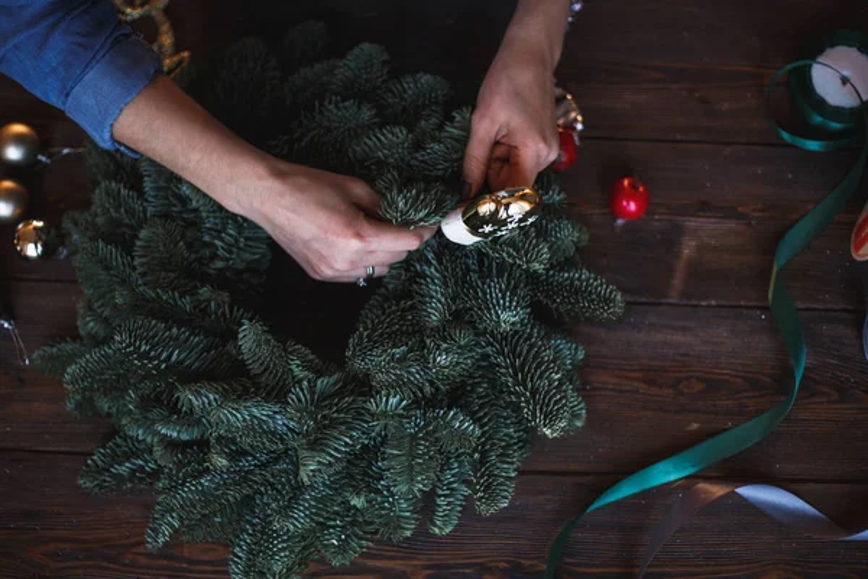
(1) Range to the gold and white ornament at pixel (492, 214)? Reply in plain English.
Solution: 0.990 metres.
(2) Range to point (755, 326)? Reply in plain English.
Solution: 1.322 metres.
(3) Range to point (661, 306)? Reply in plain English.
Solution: 1.327 metres.
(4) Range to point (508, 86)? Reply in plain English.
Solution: 1.145 metres.
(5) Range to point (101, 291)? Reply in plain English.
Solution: 1.155 metres.
